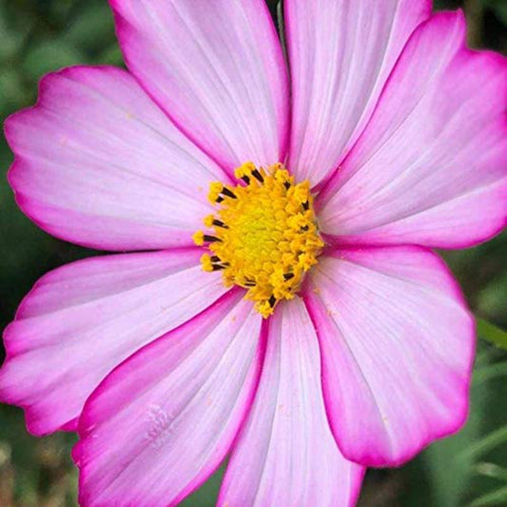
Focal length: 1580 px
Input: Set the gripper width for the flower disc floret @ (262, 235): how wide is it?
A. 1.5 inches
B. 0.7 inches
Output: B.
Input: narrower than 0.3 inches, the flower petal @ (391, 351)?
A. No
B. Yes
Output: A.
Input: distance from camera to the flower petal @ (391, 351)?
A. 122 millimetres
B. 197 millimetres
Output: B.
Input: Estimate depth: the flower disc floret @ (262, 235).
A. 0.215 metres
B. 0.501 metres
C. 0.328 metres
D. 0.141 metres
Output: A.
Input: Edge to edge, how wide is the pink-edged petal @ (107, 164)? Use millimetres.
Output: 23 millimetres
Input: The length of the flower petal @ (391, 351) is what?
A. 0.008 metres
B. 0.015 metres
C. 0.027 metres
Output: C.
